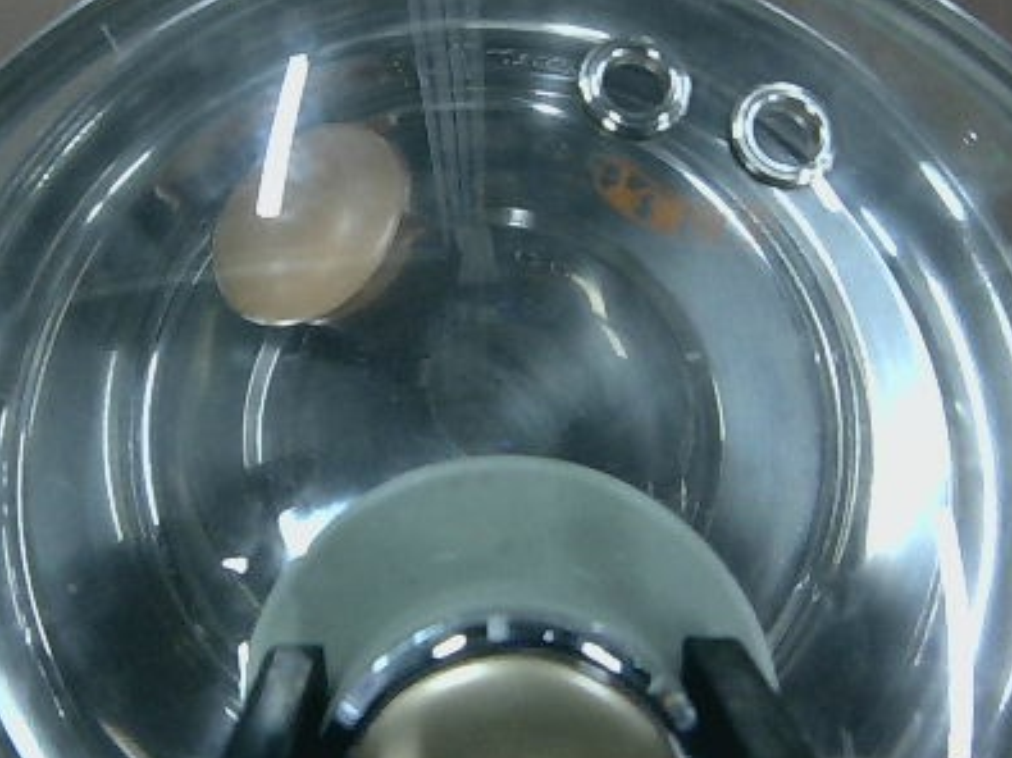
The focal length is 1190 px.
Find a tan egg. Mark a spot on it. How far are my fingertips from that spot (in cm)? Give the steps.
Where the fingertips would meet: at (497, 705), depth ≈ 16.0 cm
Tan egg: at (298, 244), depth ≈ 28.6 cm
Ahead = object depth − fingertip depth = 28.6 − 16.0 = 12.6 cm
Right of the fingertips ≈ -3.9 cm
Down from the fingertips ≈ -6.5 cm
Total distance = √(ahead² + right² + down²) = √(12.6² + (-3.9)² + (-6.5)²) = 14.7 cm
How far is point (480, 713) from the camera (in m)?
0.131
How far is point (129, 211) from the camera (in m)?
0.250
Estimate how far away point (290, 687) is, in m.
0.141
